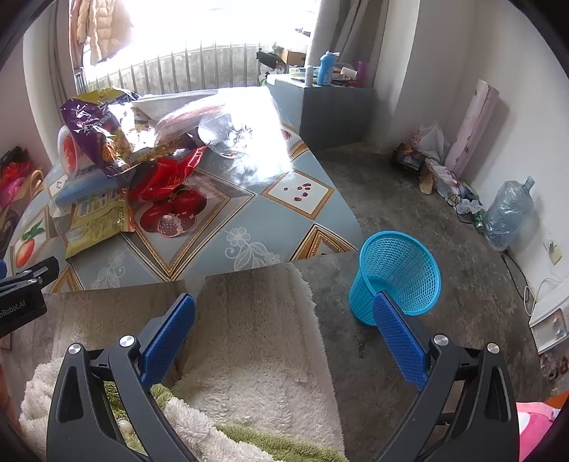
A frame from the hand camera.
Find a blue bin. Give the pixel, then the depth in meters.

(395,275), 0.65 meters

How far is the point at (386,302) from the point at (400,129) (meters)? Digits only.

1.46

